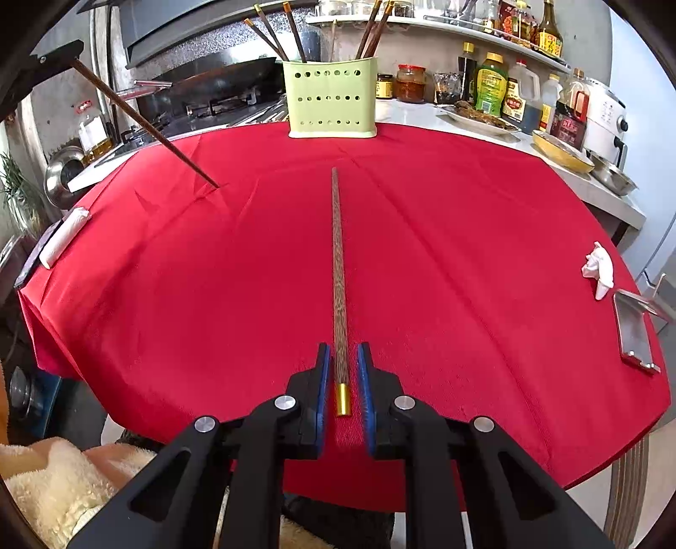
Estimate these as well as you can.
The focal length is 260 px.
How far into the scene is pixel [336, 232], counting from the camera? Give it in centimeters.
The depth is 19.9 cm.
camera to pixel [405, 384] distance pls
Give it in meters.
Pixel [405, 384] sits about 0.125 m away.
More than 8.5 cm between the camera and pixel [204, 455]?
No
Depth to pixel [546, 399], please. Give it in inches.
Roughly 4.3 in.
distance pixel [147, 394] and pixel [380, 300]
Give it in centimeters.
It's about 15.9 cm.
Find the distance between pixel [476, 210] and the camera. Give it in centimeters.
Pixel [476, 210] sits about 22.3 cm away.
